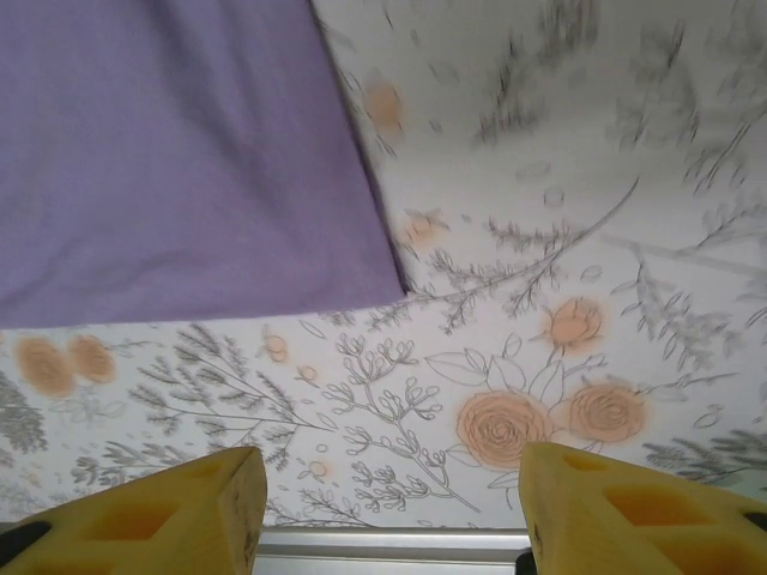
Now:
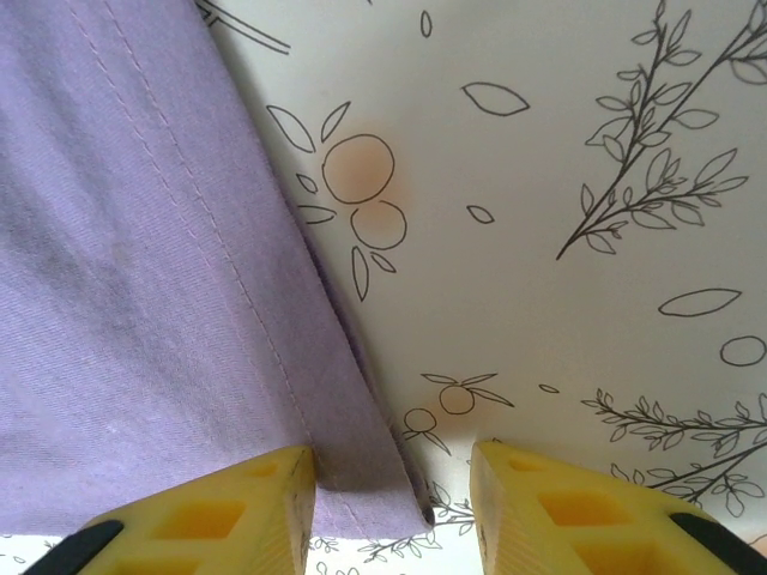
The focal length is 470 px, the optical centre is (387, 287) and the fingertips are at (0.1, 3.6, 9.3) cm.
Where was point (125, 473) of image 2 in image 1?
[240, 272]
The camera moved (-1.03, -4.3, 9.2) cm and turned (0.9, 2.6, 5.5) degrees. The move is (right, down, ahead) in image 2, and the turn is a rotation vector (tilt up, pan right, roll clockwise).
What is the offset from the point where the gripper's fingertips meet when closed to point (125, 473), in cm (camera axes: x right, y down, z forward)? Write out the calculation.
In image 1: (240, 272)
Lens distortion: small
Corrected for the turn = (240, 272) rotated by (-0.9, -2.6, -5.5) degrees = (216, 295)
Parallax in y = 295 − 473 = -178 px
Pixels from centre = 295 − 287 = 8 px
Depth = (focal length × move down − pixels from centre × move ahead) / parallax = (470 × (-4.3) − 8 × 9.2) / (-178) = (-2021 − 73.6) / (-178) = -2094.6 / (-178) = 11.8 cm
Right of the camera = (x − centre x) × depth / focal length = (125 − 387) × 11.8 / 470 = -6.6 cm
Down from the camera = (y − centre y) × depth / focal length = (473 − 287) × 11.8 / 470 = 4.7 cm
From the fingertips = (right, down, depth) − fingertips = (-6.6, 4.7, 11.8) − (0.1, 3.6, 9.3) = (-6.7, 1.1, 2.5) cm
Between the fingers? no
